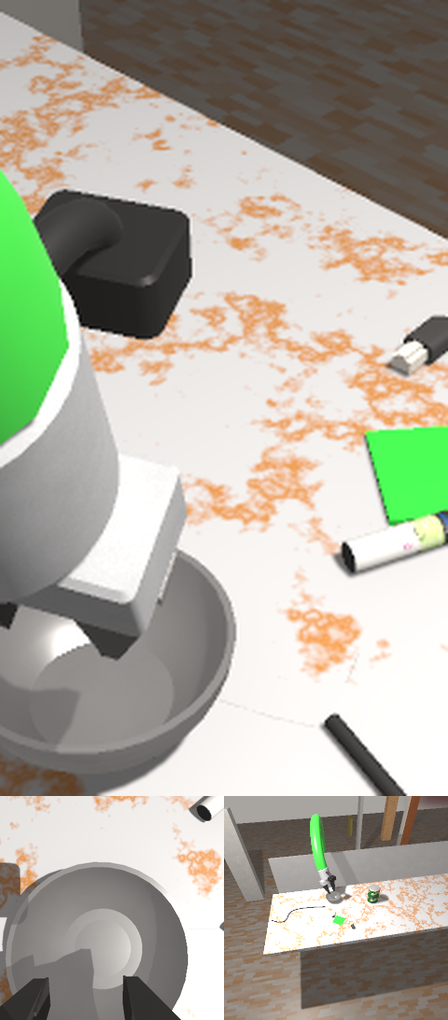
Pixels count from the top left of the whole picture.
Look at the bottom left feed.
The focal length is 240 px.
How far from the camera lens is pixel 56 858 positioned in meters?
0.181

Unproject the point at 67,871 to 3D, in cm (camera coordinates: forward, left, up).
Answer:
(13.9, 2.6, 2.1)

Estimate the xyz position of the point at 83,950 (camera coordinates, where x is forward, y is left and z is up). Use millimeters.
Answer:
(171, 20, -29)

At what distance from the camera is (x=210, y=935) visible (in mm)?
173

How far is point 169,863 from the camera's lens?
17.8 centimetres

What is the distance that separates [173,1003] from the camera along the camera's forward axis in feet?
0.441

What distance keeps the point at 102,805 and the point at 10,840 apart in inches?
2.97

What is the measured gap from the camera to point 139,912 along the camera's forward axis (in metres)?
0.165

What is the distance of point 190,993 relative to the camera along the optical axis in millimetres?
171

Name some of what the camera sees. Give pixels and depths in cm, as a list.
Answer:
- bowl (98, 947): 17.1 cm

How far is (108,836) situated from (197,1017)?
0.141 meters

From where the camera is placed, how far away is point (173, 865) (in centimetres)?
17.8

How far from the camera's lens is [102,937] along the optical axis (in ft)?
0.562
